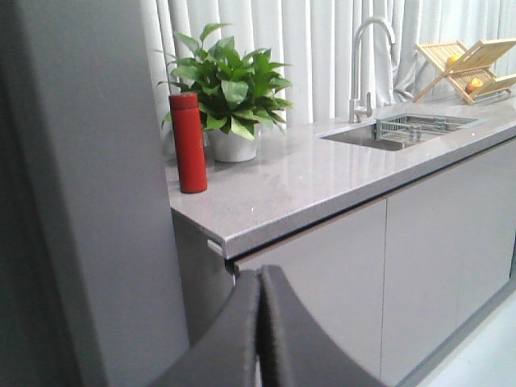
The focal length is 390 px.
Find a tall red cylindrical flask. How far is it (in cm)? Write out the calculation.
Position in the image: (189, 143)
Opposite edges: (183, 93), (195, 192)
Size in the image = sqrt((195 - 183)^2 + (192 - 93)^2) = 100 px
Real size ≈ 23.6 cm
Depth = focal length * real size / size in the image = 390 * 23.6 / 100 = 92.0 cm
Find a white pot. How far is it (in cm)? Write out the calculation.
Position in the image: (234, 148)
Opposite edges: (210, 145), (255, 145)
Size in the image = 255 - 210 = 45 px
Real size ≈ 13.7 cm
Depth = focal length * real size / size in the image = 390 * 13.7 / 45 = 118.7 cm
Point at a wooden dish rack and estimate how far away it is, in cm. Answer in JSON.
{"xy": [472, 64], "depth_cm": 193.2}
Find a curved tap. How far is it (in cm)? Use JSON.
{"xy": [355, 72], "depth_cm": 174.2}
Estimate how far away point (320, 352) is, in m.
0.07
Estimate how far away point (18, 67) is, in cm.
23.3
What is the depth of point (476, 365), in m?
1.43
